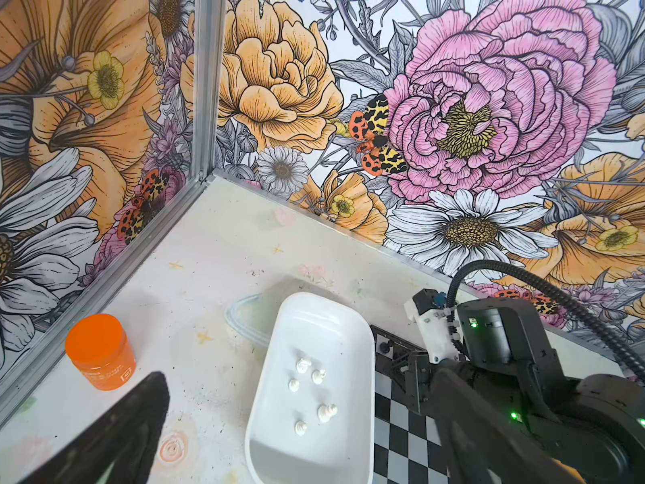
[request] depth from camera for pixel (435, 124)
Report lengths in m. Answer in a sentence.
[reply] The camera sees pixel (435, 124) at a depth of 0.513 metres.
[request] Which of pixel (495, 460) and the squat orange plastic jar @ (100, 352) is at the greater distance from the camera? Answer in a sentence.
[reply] Of pixel (495, 460) and the squat orange plastic jar @ (100, 352), the more distant from the viewpoint is the squat orange plastic jar @ (100, 352).
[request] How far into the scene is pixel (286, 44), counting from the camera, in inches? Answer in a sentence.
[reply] Seen from the camera, pixel (286, 44) lies at a depth of 18.7 inches.
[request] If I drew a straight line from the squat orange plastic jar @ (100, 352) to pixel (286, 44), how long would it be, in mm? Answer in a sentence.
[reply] A string stretched from the squat orange plastic jar @ (100, 352) to pixel (286, 44) would measure 512 millimetres.
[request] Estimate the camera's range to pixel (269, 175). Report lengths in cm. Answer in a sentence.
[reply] Along the camera's viewing axis, pixel (269, 175) is 66.7 centimetres out.
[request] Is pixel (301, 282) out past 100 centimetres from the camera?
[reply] No.
